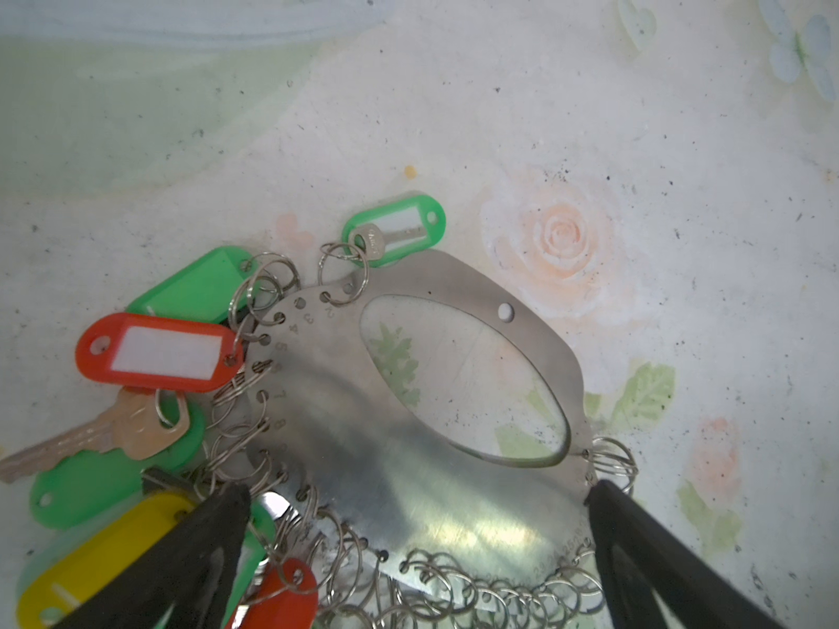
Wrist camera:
**Would the NumPy slice img[:, :img.shape[1] // 2] include the yellow tag located at column 92, row 562?**
yes

**If the photo were a map with north at the top, would the brass key located at column 92, row 436 be north of the yellow tag located at column 92, row 562?**
yes

**In the camera image, if the gripper moves a little to the right, is it moving away from or toward the yellow tag located at column 92, row 562?**
away from

